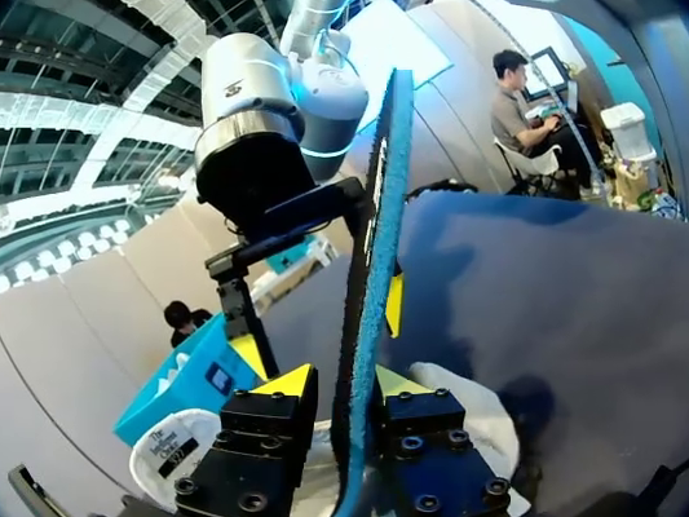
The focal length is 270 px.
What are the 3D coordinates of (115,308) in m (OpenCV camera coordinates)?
(-1.813, 0.387, 1.577)

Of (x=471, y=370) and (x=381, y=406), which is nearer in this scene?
(x=381, y=406)

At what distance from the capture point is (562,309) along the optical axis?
194 millimetres

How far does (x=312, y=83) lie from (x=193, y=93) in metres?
6.311

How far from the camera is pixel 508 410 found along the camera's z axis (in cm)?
16.0

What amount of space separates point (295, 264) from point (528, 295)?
1.770 metres

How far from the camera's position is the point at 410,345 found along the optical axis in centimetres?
31.8

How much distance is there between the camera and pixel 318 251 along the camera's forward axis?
2009 millimetres

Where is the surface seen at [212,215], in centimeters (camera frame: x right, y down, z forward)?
(-130.3, -43.2, 246.4)

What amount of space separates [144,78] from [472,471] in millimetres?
5412

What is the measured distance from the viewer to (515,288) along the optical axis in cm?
26.8

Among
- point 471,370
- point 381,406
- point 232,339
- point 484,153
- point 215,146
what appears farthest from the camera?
point 484,153

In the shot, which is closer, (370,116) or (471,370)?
(471,370)

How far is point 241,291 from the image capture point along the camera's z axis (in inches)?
7.34

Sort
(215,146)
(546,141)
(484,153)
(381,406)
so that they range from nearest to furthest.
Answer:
(381,406) < (215,146) < (546,141) < (484,153)

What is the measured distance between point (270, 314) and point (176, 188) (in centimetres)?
673.8

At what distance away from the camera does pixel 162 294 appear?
82.11 inches

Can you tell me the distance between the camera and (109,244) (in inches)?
177.66

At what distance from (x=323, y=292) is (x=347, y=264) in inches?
5.36

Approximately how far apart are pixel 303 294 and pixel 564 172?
7.103ft

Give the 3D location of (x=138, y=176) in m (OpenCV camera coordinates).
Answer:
(-5.027, -2.035, 5.089)

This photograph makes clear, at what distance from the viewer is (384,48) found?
134.1 cm

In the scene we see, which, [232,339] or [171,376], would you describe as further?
[171,376]
